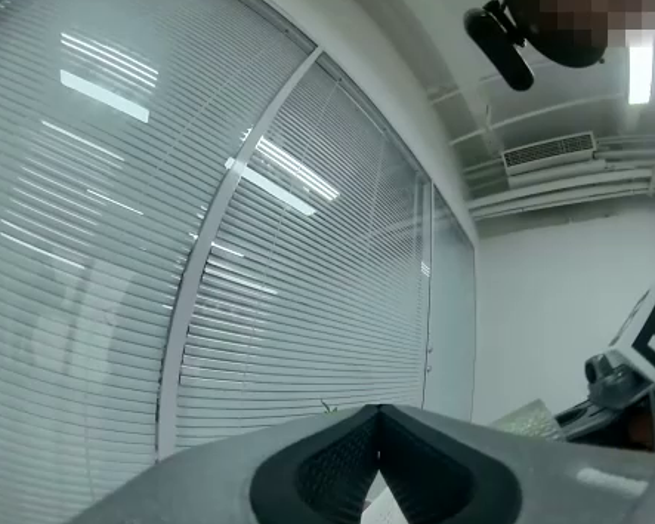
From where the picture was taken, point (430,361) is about 41.3 in away.
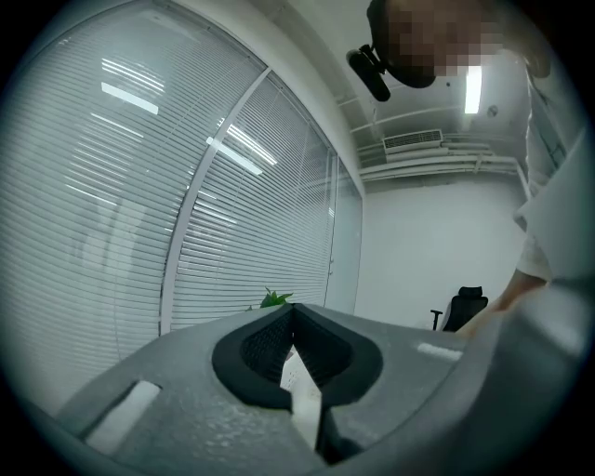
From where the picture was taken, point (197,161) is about 16.4 in away.
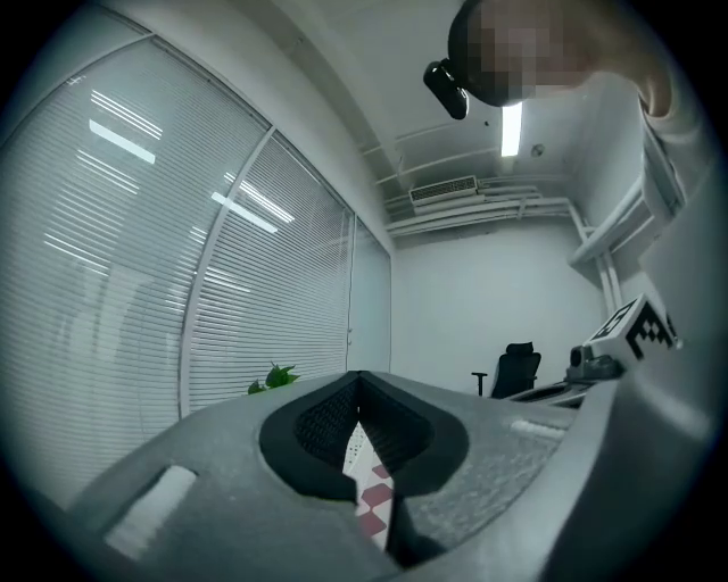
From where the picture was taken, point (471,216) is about 81.2 in away.
